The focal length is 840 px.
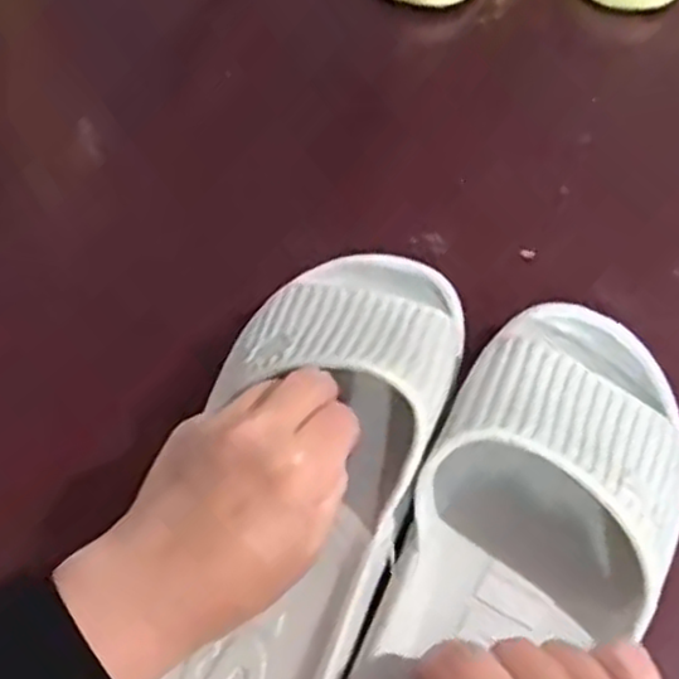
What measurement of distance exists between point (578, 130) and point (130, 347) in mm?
395

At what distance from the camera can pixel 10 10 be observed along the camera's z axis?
63.3 centimetres

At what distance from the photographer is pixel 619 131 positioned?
0.581 meters

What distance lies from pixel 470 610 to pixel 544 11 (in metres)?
0.488

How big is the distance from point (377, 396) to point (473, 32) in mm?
342

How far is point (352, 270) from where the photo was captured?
1.441 ft

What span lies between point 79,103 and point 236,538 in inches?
19.49

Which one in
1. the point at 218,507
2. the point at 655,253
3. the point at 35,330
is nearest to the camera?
the point at 218,507

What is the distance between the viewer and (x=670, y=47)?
65.3 centimetres

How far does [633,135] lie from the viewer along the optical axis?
0.580 meters

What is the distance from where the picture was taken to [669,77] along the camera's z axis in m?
0.626

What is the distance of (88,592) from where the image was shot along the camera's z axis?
0.299 meters

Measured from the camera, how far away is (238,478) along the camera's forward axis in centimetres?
30.5

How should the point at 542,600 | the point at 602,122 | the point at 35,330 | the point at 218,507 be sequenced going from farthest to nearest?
the point at 35,330, the point at 602,122, the point at 542,600, the point at 218,507

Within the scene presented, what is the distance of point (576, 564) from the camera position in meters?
0.378

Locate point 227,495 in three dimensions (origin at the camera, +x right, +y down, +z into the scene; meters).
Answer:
(-0.041, 0.057, 0.305)

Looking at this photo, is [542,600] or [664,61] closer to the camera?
[542,600]

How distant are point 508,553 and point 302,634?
0.330 feet

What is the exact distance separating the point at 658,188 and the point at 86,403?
473 millimetres

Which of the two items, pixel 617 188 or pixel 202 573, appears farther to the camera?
pixel 617 188

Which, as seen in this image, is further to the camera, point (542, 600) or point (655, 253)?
point (655, 253)

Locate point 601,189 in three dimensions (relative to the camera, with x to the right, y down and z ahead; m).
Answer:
(0.161, -0.092, 0.542)

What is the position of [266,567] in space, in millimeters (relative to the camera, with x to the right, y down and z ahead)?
(-28, 85, 311)
